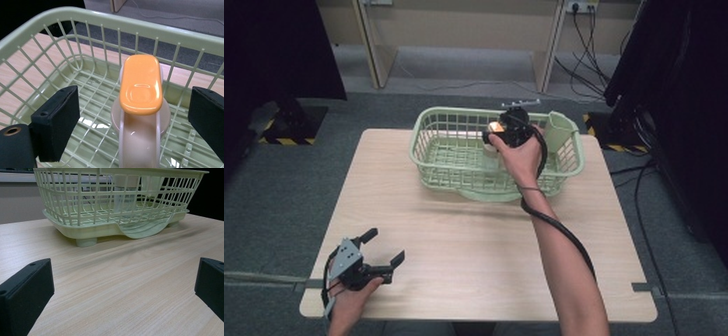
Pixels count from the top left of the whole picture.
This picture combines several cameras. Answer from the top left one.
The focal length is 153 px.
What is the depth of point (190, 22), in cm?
137.5
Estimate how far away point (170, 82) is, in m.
0.25
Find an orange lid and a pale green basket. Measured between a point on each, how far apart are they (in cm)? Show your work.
Orange lid: pixel (141, 84), depth ≈ 9.2 cm
Pale green basket: pixel (182, 36), depth ≈ 18.7 cm
Gap across the image ≈ 8.8 cm
Depth gap = 18.7 - 9.2 = 9.5 cm
Straight-line distance = √(gap across the image² + depth gap²) = √(8.8² + 9.5²) = 12.9 cm
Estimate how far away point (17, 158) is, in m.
0.05
